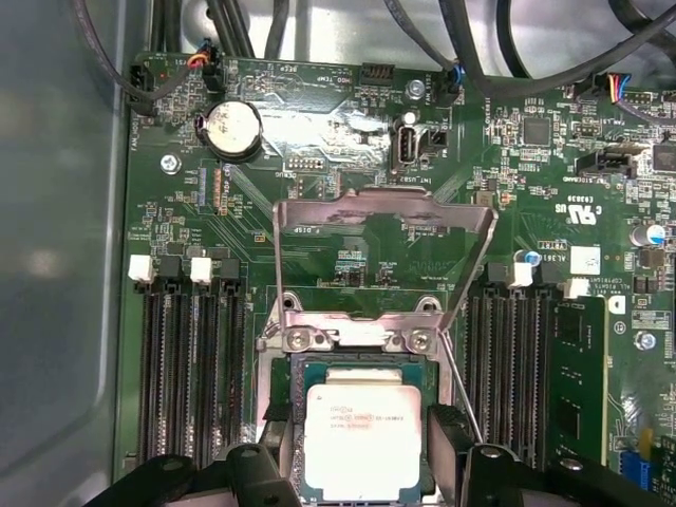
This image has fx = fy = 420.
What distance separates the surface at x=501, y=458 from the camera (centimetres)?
10.5 centimetres
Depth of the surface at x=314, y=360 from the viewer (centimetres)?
15.8 centimetres
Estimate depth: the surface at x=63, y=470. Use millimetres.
128 millimetres
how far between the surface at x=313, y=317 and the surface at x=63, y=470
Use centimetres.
9.3 centimetres
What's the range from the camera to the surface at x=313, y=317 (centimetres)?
16.1 centimetres
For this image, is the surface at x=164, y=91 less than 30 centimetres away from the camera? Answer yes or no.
yes
